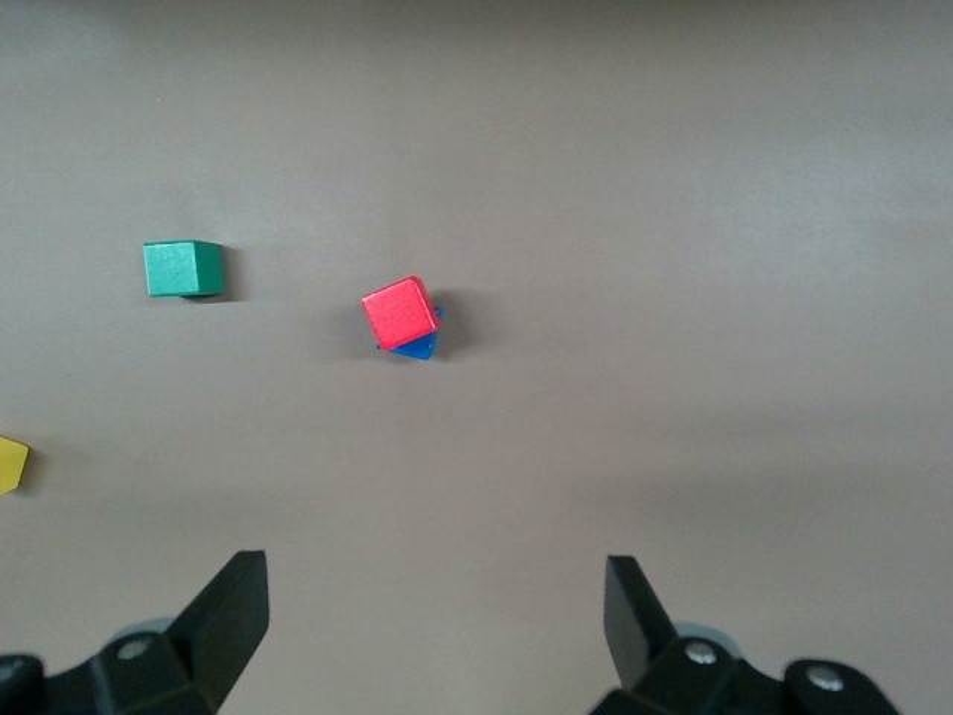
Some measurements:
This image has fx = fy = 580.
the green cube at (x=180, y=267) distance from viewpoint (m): 0.531
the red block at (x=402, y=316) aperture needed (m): 0.055
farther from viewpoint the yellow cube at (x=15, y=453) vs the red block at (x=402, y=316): yellow cube
